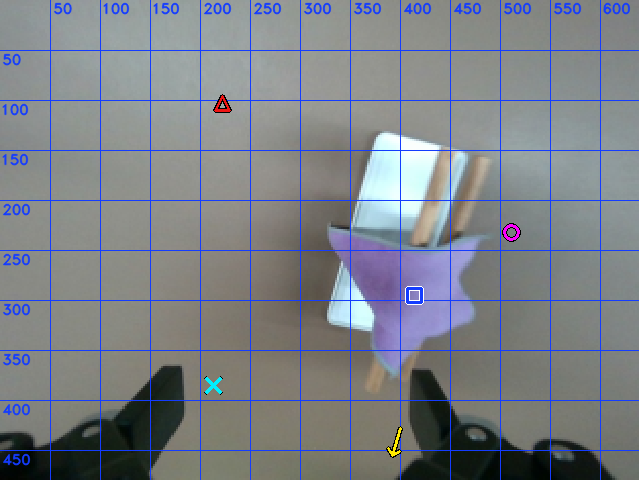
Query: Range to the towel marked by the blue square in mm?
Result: 342 mm
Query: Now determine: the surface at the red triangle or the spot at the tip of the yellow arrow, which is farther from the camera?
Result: the spot at the tip of the yellow arrow
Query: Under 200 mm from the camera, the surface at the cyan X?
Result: no
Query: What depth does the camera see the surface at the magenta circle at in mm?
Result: 476 mm
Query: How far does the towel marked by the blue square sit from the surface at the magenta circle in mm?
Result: 211 mm
